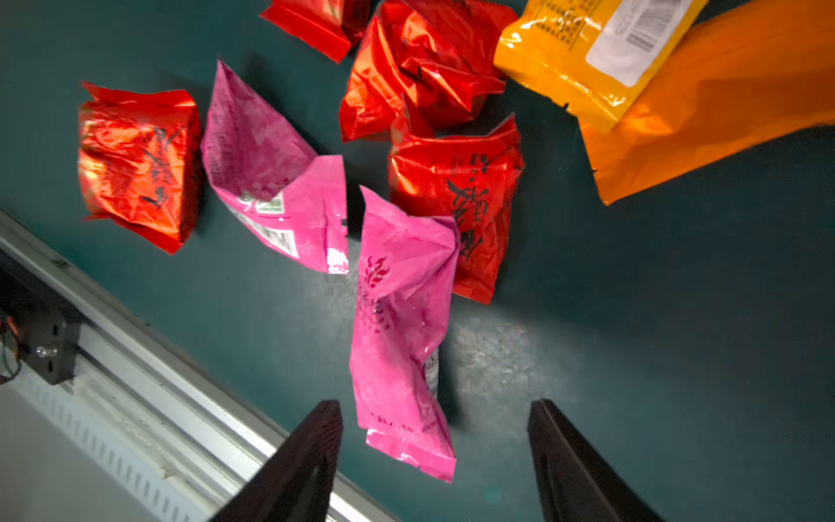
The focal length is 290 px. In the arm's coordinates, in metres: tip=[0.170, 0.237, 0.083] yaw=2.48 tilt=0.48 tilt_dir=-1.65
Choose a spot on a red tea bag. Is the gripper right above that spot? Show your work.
Red tea bag: at (140, 131)
Spot straight below the gripper: (458, 343)
Gap right in the image ≈ -0.190 m
Gap up in the image ≈ 0.115 m
Image right, in the arm's axes = (cos(yaw), sin(yaw)) = (cos(2.48), sin(2.48)) = (-0.789, 0.614)
Image up, in the arm's axes = (-sin(yaw), cos(yaw)) = (-0.614, -0.789)
Move = gap right · image right + gap up · image up = -0.190 · (-0.789, 0.614) + 0.115 · (-0.614, -0.789) = (0.079, -0.207) m
Goal = tip + move = (0.170, 0.237) + (0.079, -0.207) = (0.249, 0.030) m
Distance to move = √(0.079² + (-0.207)²) = 0.222 m
Lined up (within 0.02 m)? 0.222 ≥ 0.02, so no
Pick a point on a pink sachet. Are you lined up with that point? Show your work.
Pink sachet: at (268, 198)
Spot straight below the gripper: (458, 343)
Gap right in the image ≈ -0.091 m
Gap up in the image ≈ 0.075 m
Image right, in the arm's axes = (cos(yaw), sin(yaw)) = (cos(2.48), sin(2.48)) = (-0.789, 0.614)
Image up, in the arm's axes = (-sin(yaw), cos(yaw)) = (-0.614, -0.789)
Move = gap right · image right + gap up · image up = -0.091 · (-0.789, 0.614) + 0.075 · (-0.614, -0.789) = (0.026, -0.115) m
Goal = tip + move = (0.170, 0.237) + (0.026, -0.115) = (0.196, 0.122) m
Distance to move = √(0.026² + (-0.115)²) = 0.118 m
Lined up (within 0.02 m)? 0.118 ≥ 0.02, so no
